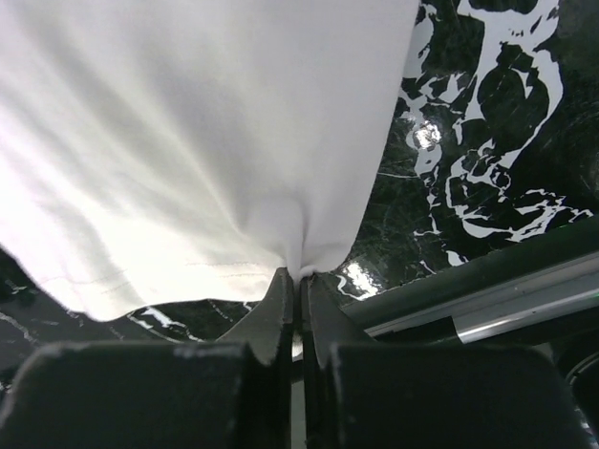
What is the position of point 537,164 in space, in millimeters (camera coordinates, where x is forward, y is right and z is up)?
(127, 82, 21)

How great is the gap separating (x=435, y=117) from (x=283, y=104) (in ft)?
0.162

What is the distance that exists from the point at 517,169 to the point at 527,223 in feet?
0.084

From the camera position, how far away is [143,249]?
16.5 centimetres

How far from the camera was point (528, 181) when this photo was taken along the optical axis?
13.1 cm

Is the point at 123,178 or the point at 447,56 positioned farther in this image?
the point at 123,178

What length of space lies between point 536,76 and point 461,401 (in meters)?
0.115

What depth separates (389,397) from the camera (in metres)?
0.031

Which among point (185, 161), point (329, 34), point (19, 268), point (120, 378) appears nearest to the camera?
point (120, 378)

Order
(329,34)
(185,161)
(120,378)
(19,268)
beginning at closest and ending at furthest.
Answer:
(120,378)
(329,34)
(185,161)
(19,268)

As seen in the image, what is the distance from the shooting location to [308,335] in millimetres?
85

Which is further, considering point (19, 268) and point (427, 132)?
point (19, 268)

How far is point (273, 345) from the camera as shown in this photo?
0.254ft

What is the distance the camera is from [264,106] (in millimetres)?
124

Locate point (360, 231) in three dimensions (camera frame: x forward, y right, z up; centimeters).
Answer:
(15.1, 2.5, -0.3)

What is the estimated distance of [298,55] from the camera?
0.113m

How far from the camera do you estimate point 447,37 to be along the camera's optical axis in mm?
107

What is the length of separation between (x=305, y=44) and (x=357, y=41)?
0.015 m

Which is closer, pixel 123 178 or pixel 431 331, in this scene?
pixel 123 178

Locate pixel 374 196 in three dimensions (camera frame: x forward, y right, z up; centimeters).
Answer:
(14.0, 2.8, 1.1)

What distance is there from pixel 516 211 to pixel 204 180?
0.384 feet

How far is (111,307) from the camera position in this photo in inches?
7.20
